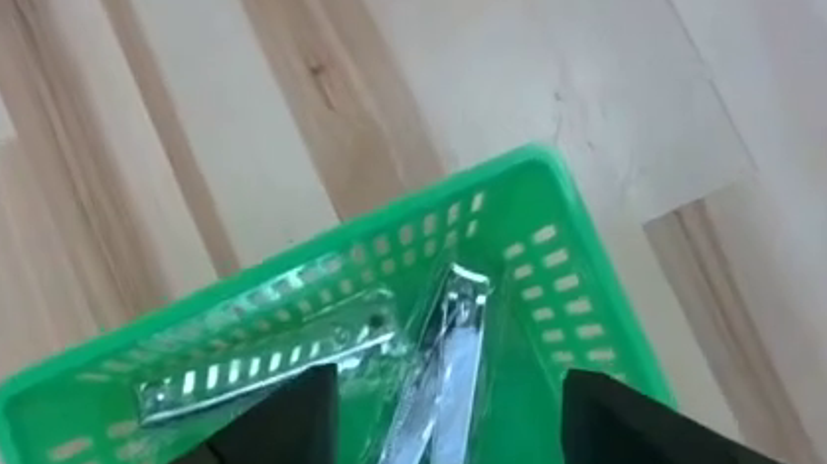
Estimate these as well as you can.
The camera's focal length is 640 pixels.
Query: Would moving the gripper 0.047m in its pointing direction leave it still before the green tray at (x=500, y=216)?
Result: Yes
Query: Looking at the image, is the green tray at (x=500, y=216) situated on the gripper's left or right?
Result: right
